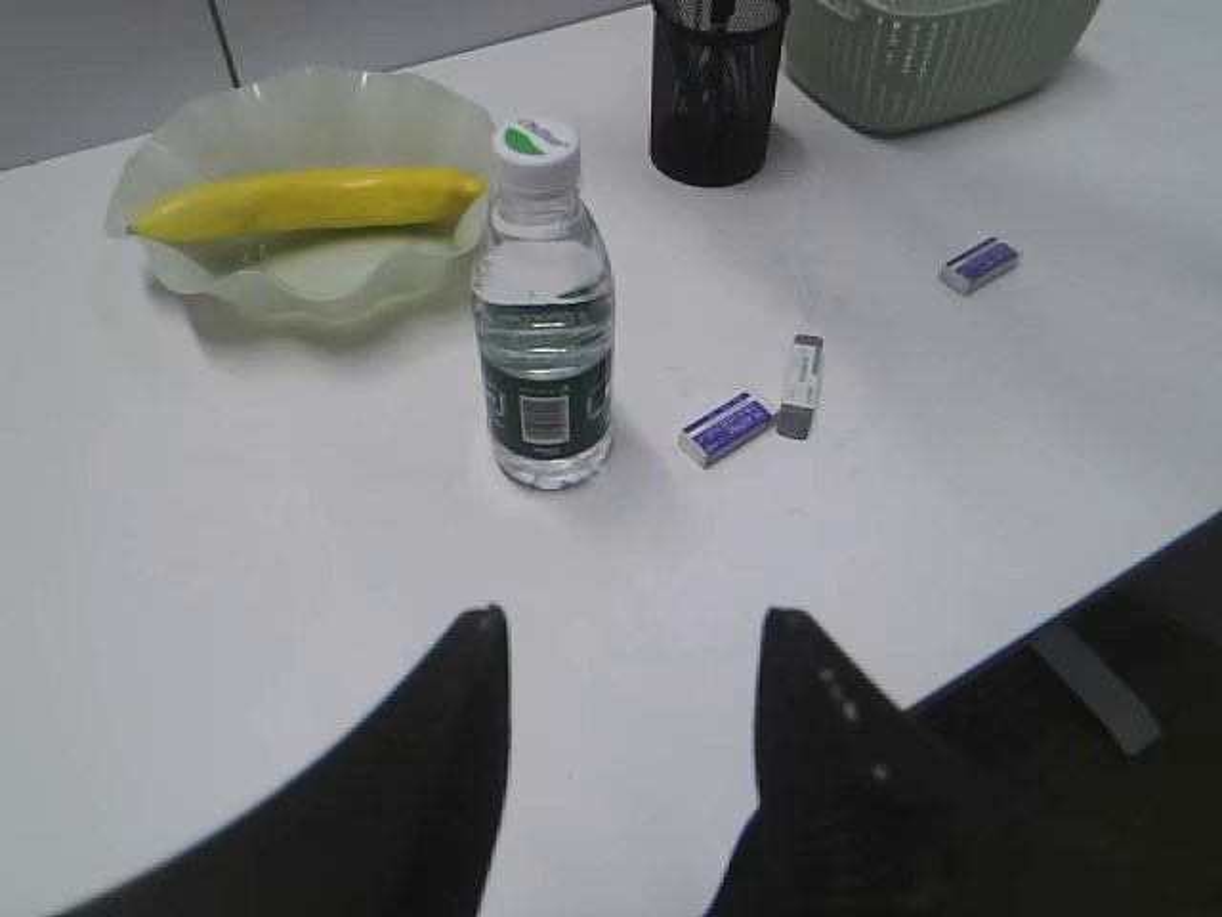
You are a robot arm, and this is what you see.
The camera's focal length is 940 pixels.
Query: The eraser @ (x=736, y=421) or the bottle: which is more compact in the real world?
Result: eraser
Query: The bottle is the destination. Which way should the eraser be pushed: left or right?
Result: left
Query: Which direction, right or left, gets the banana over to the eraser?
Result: right
